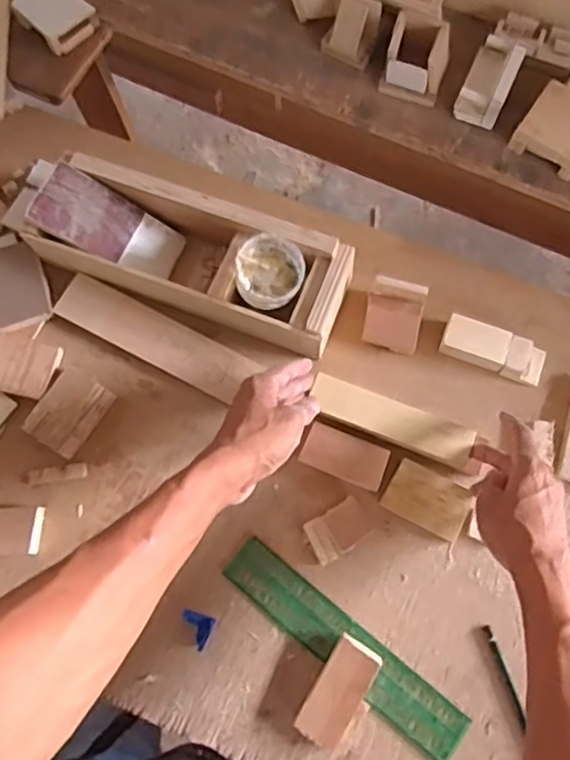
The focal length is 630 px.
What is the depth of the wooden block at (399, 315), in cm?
66.5
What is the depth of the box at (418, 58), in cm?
74.2
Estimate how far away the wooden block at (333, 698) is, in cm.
55.9
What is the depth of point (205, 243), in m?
0.616
